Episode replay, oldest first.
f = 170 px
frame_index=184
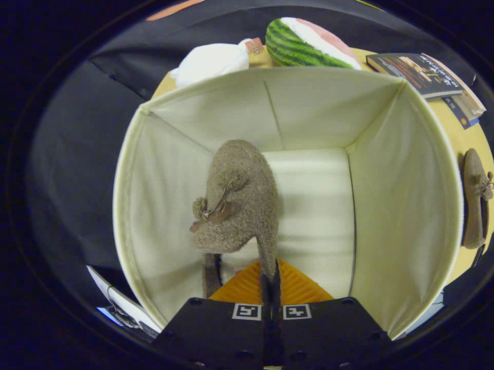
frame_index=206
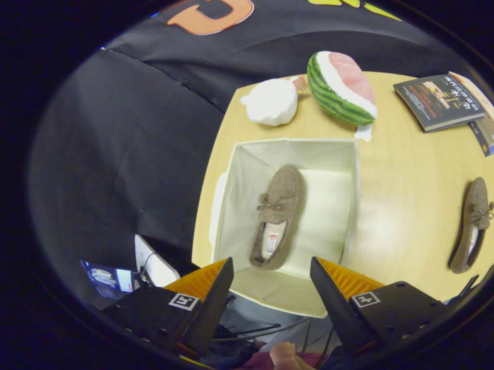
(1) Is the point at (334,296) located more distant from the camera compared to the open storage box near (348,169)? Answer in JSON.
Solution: {"value": false}
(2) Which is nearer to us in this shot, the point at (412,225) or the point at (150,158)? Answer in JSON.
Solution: {"value": "point at (412,225)"}
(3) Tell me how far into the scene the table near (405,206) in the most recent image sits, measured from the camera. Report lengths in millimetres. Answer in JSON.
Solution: {"value_mm": 203}
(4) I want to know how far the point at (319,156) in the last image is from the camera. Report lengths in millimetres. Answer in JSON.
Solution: {"value_mm": 239}
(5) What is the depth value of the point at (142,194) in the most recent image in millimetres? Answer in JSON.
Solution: {"value_mm": 767}
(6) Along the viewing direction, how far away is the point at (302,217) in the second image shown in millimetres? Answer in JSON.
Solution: {"value_mm": 312}
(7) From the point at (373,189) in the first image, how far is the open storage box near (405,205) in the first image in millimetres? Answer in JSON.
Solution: {"value_mm": 53}
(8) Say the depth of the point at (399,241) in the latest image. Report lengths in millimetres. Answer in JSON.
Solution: {"value_mm": 191}
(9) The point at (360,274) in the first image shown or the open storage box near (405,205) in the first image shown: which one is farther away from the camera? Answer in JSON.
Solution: {"value": "point at (360,274) in the first image shown"}
